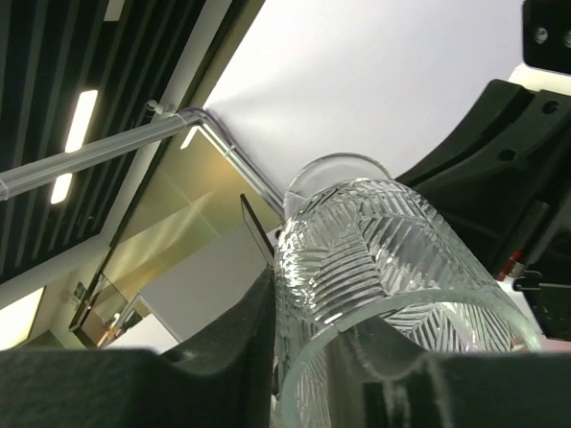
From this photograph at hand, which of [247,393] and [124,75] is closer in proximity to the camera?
[247,393]

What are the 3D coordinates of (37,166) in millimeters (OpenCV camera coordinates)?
(-419, -80, 720)

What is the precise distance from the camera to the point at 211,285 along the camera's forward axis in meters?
2.580

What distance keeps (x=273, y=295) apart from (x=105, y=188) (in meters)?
4.046

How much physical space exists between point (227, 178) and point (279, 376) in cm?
332.2

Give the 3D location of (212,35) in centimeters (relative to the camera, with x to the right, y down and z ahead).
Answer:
(-46.5, -114.0, 270.2)

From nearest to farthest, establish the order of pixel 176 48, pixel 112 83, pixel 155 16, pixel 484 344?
pixel 484 344, pixel 155 16, pixel 112 83, pixel 176 48

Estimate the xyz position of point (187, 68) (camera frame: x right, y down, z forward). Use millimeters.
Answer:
(-670, -997, 2901)

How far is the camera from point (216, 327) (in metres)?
0.090

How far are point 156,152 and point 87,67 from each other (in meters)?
1.260

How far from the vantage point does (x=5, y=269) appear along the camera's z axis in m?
3.690

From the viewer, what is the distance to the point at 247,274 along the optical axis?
2700 millimetres

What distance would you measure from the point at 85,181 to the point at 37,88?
1324 millimetres

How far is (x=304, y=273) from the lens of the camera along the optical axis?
0.116m

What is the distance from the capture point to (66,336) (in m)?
4.845

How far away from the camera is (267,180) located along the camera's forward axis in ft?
3.293

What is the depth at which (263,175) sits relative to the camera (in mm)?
1006

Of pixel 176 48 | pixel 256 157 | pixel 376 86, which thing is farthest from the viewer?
pixel 176 48

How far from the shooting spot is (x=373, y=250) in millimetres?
114

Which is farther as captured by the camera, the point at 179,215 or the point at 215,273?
the point at 179,215

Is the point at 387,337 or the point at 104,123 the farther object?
the point at 104,123

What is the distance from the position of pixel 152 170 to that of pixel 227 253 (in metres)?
1.476

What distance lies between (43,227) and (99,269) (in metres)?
1.132
